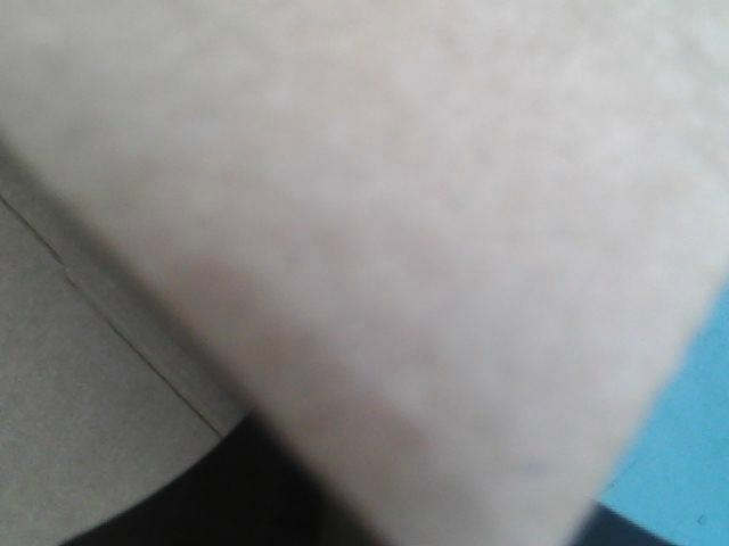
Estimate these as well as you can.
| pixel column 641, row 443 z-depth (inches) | 8.7 |
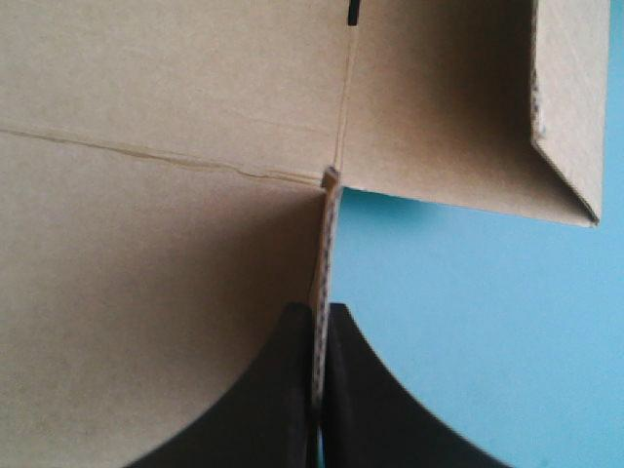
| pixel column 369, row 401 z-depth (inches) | 3.0 |
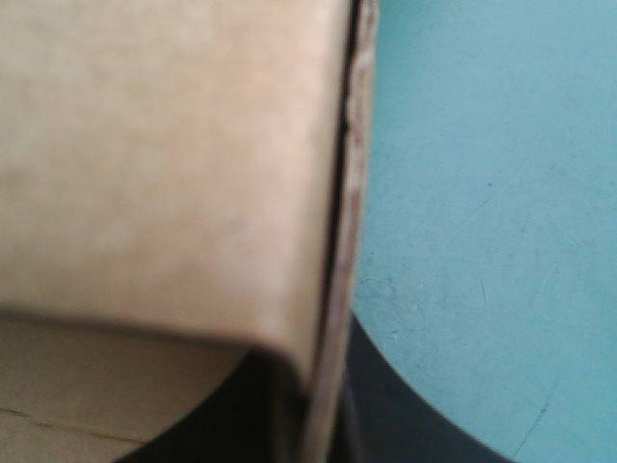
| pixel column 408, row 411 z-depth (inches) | 2.9 |
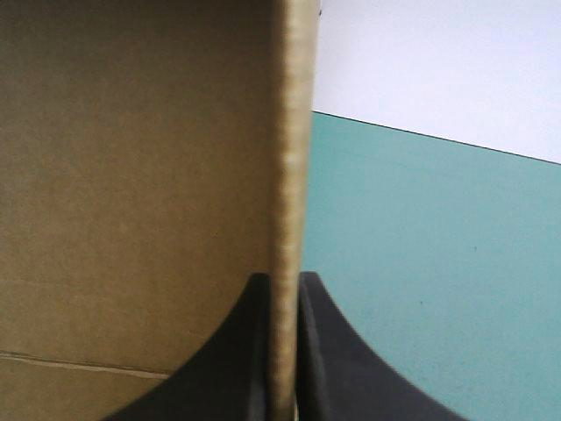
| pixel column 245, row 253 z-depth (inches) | 6.7 |
